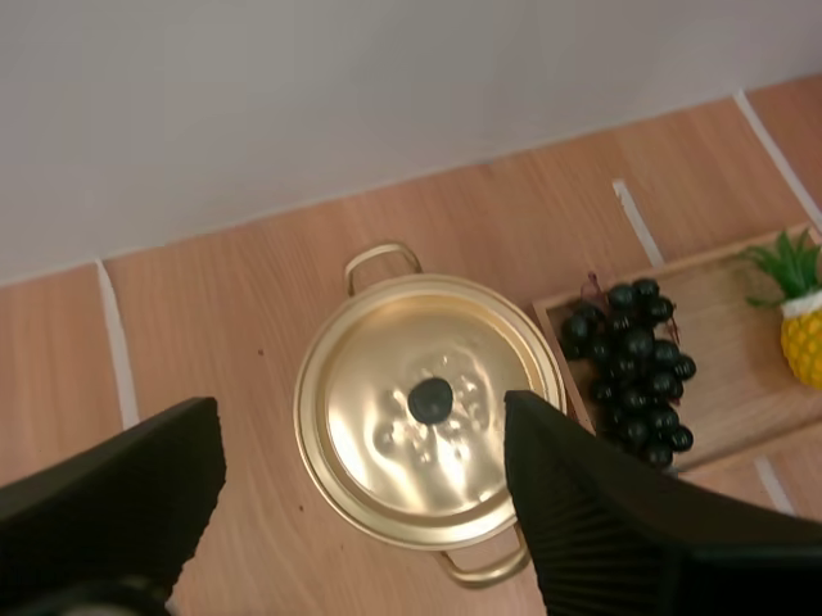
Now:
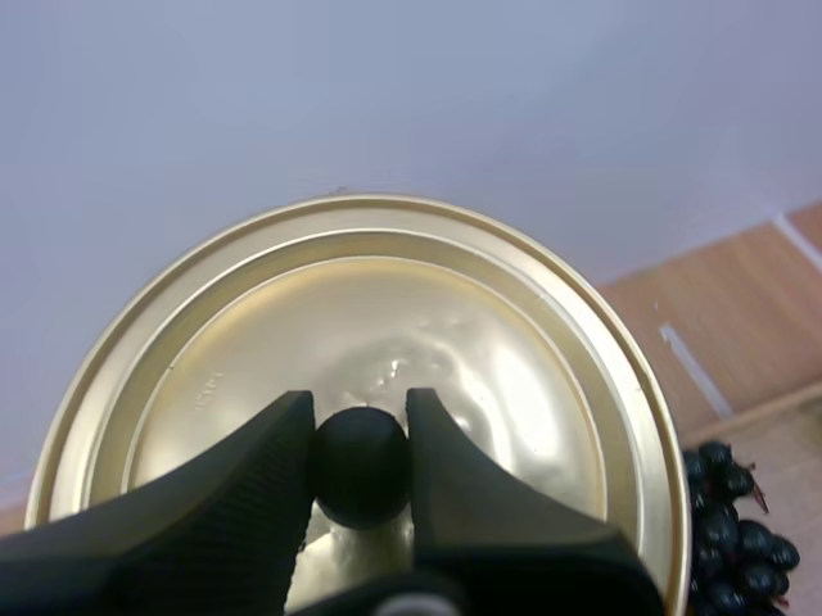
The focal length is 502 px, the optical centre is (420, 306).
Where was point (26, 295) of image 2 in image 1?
out of view
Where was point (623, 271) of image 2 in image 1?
[588, 125]
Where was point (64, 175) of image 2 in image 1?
out of view
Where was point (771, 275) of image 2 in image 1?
[721, 145]
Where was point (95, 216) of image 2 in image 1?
out of view
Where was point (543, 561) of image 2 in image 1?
on the gripper
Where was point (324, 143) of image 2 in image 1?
out of view
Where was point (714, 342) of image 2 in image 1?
[660, 200]
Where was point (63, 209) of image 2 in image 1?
out of view
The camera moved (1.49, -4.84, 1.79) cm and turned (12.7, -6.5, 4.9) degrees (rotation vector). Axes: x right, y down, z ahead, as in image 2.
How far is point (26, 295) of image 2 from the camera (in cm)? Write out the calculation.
In image 1: out of view, so can't triangulate
Depth by eye ≈ 23.8 cm
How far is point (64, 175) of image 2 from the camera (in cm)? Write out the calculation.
In image 1: out of view, so can't triangulate
Depth by eye ≈ 19.7 cm
